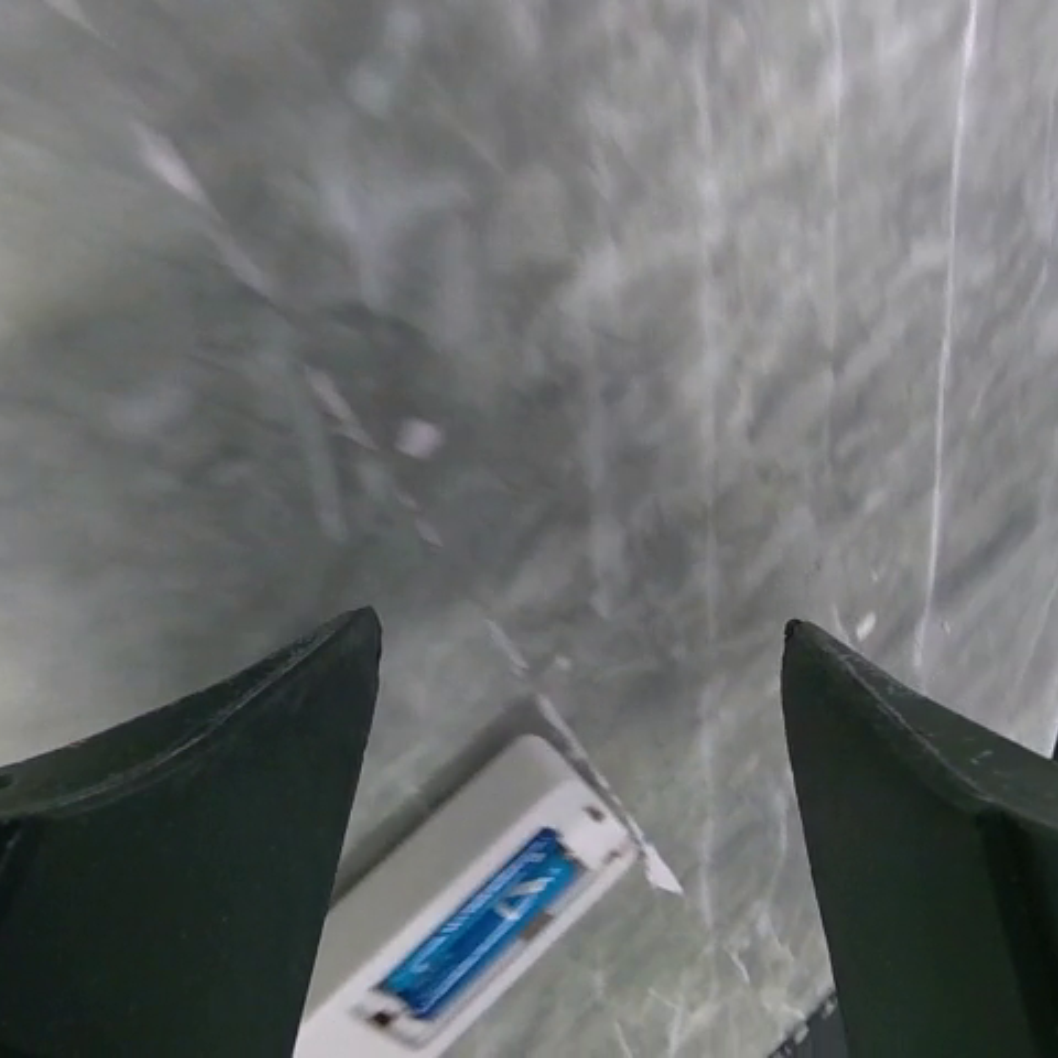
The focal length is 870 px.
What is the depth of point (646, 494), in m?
0.19
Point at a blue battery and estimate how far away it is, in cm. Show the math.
Pixel: (541, 871)
Edge pixels: (406, 1003), (564, 849)
Apparent size = sqrt((564 - 406)^2 + (1003 - 849)^2) = 221 px
Real size: about 4.3 cm
Distance = focal length * real size / apparent size = 870 * 4.3 / 221 = 16.9 cm
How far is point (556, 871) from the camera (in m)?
0.18
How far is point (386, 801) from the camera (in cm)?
17.7
